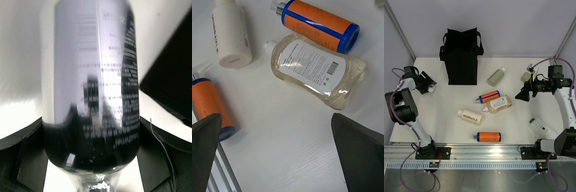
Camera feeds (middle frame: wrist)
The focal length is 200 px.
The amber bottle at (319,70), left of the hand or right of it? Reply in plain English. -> Right, as far as I can tell.
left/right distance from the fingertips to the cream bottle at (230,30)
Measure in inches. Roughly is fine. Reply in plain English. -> Roughly 4 in left.
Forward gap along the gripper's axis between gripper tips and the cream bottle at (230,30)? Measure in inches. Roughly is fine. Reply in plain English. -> 10 in along the approach axis.
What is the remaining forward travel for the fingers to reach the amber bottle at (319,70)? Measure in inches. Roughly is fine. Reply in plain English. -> Around 6 in forward.
